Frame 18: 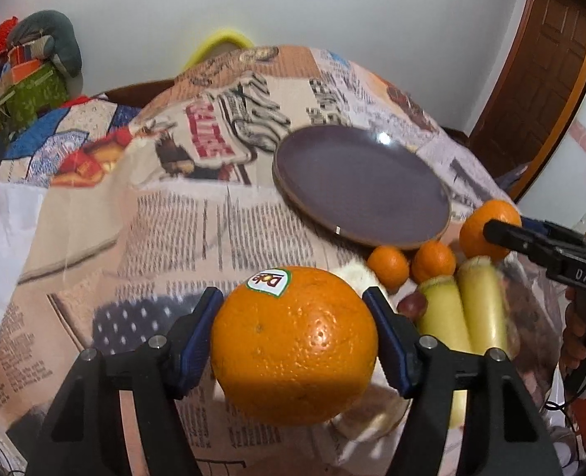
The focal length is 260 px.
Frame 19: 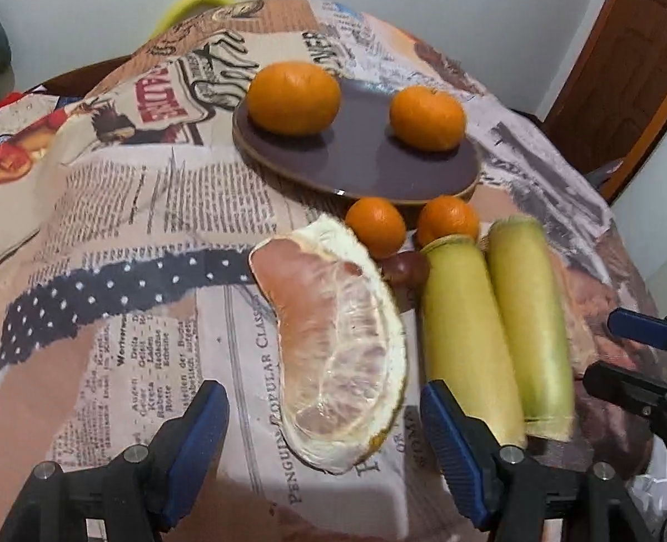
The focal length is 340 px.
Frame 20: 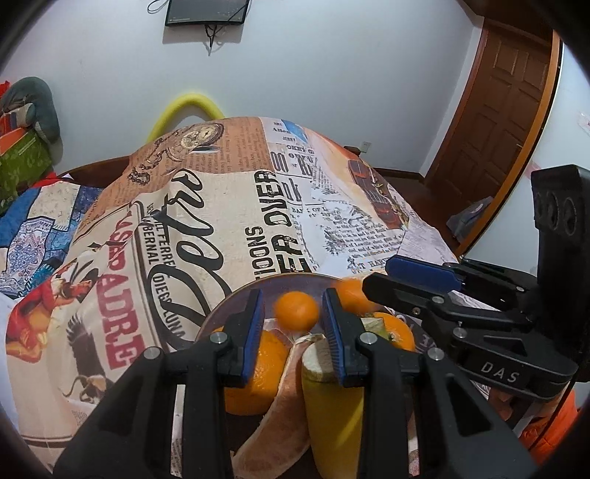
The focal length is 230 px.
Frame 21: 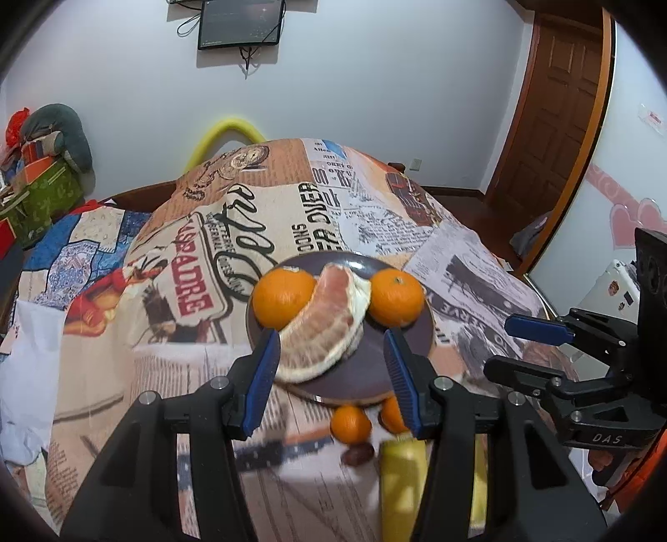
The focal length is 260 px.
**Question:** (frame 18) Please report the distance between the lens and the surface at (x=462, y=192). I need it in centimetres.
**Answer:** 28.9

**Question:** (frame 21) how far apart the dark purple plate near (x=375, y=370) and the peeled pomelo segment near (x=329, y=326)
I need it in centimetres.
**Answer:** 6.4

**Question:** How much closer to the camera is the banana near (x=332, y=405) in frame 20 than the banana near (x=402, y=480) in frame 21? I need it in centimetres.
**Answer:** 4.4

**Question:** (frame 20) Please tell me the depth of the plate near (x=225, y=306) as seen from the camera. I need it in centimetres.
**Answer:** 18.0

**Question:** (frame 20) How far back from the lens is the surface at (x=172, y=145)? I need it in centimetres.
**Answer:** 39.8

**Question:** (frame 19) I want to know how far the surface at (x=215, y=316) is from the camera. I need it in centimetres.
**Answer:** 14.0

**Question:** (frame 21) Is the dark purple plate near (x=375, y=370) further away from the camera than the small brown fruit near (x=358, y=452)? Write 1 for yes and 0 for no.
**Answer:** 1

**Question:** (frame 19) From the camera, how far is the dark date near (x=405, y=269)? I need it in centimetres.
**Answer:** 14.8

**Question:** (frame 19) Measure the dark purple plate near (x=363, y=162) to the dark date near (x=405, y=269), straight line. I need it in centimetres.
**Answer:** 11.7

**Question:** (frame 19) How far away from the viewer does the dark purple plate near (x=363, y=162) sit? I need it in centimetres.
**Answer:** 23.6

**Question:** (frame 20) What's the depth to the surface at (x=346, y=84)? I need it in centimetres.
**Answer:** 118.9

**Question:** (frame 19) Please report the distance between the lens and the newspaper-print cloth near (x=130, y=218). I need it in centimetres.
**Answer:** 16.0

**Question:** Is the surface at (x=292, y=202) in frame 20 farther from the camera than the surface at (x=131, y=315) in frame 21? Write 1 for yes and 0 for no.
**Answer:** 1

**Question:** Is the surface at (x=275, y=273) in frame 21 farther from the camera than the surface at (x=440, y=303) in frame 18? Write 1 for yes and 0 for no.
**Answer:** 1

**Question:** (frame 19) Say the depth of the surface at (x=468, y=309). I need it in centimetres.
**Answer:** 13.4

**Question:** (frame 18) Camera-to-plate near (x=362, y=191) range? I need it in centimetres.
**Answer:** 24.6

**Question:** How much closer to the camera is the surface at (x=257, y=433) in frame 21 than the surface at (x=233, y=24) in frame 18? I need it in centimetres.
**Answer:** 77.9

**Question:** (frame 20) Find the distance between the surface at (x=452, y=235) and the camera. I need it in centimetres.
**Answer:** 148.9

